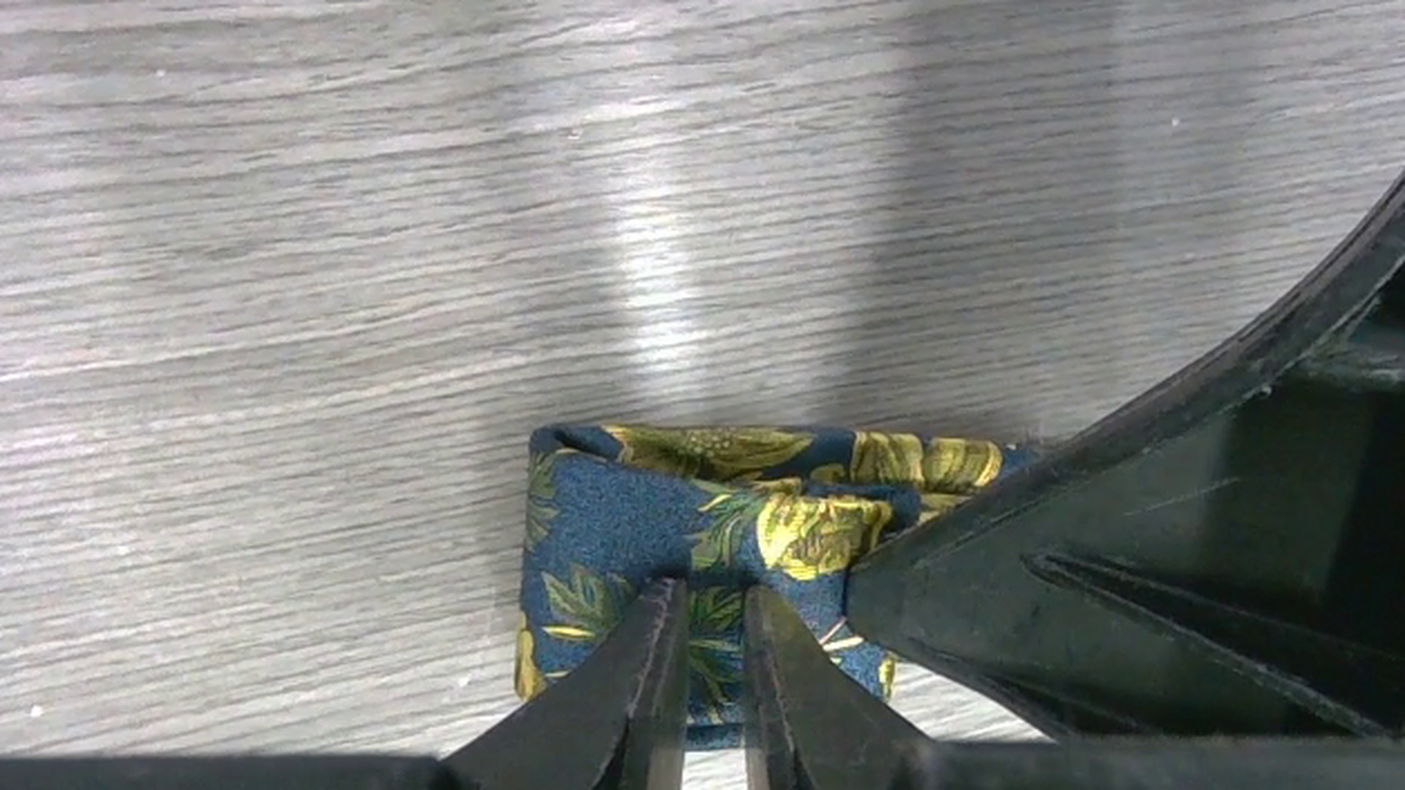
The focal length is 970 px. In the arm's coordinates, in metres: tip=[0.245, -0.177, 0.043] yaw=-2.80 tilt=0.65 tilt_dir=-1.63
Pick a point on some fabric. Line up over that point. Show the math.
Fabric: pixel (737, 509)
Where the gripper would land: (710, 607)
Error right in the picture ≈ 0.004 m
Error up in the picture ≈ 0.015 m
Picture right, in the arm's axes = (cos(yaw), sin(yaw)) = (cos(-2.80), sin(-2.80)) = (-0.942, -0.335)
Picture up, in the arm's axes = (-sin(yaw), cos(yaw)) = (0.335, -0.942)
Move = error right × picture right + error up × picture up = 0.004 × (-0.942, -0.335) + 0.015 × (0.335, -0.942) = (0.001, -0.015) m
Goal = tip + move = (0.245, -0.177) + (0.001, -0.015) = (0.246, -0.192) m
Distance to move = √(0.001² + (-0.015)²) = 0.015 m
Lined up already (within 0.02 m)? 0.015 < 0.02, so yes
